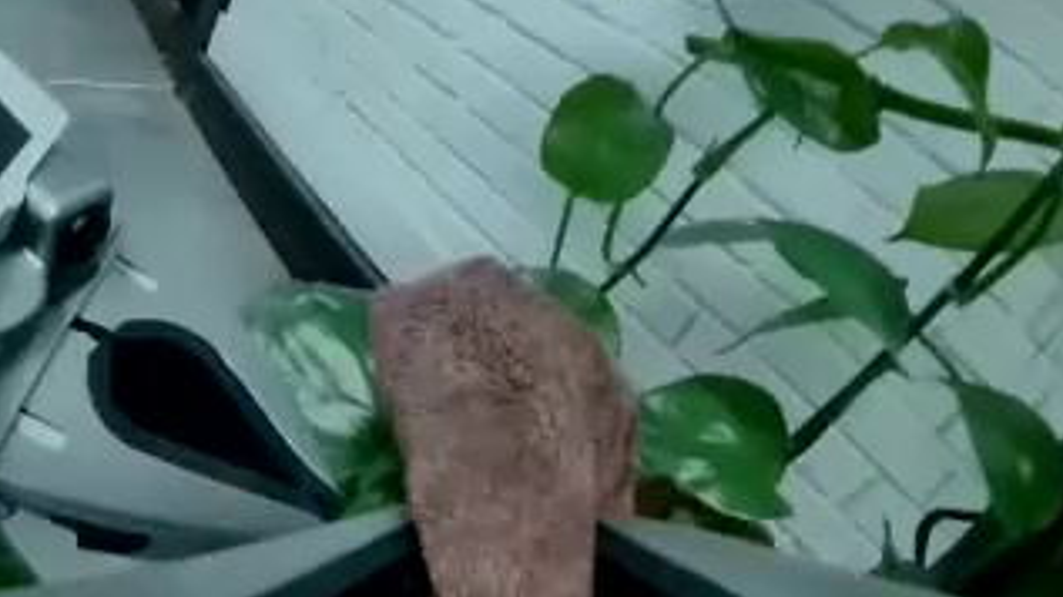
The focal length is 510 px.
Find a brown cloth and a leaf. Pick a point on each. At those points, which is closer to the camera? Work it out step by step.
Brown cloth: pixel (518, 420), depth ≈ 8.8 cm
Leaf: pixel (608, 145), depth ≈ 17.5 cm
Comparison: 8.8 < 17.5
Answer: brown cloth
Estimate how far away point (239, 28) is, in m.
1.077
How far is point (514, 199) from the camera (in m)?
0.656
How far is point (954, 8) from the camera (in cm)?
35.9
